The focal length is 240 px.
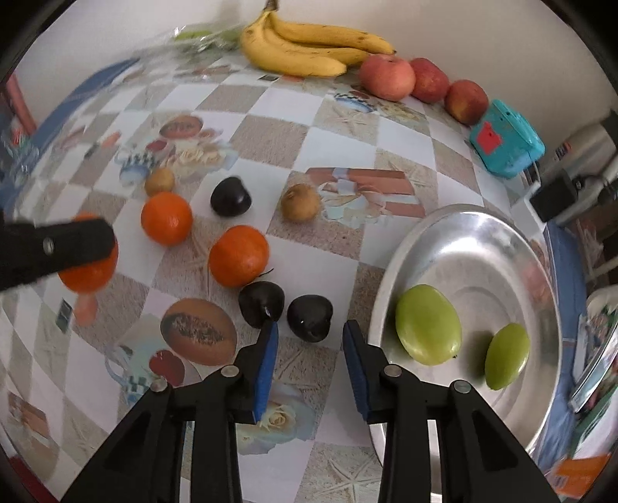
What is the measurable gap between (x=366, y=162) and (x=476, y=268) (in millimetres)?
134

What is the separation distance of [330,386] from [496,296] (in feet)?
0.55

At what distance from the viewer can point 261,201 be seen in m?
0.17

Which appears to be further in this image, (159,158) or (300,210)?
(159,158)

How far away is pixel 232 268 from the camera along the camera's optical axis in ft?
0.40

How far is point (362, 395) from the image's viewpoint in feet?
0.24

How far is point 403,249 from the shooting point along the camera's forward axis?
0.13 meters

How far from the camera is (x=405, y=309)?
124mm

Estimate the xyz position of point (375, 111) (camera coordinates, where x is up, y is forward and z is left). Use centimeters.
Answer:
(17.8, 22.3, -7.8)

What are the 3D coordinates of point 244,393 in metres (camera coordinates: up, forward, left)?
(-0.044, 0.071, 0.022)

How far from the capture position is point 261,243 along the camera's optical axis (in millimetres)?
128

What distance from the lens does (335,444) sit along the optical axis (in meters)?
0.12

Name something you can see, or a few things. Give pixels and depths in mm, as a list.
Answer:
- steel bowl (479, 240): 166 mm

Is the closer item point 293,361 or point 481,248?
point 293,361

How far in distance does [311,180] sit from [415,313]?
0.403 ft

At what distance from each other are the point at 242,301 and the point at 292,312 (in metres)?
0.03

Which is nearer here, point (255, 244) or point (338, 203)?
point (255, 244)

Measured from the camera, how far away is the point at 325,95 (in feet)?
0.73
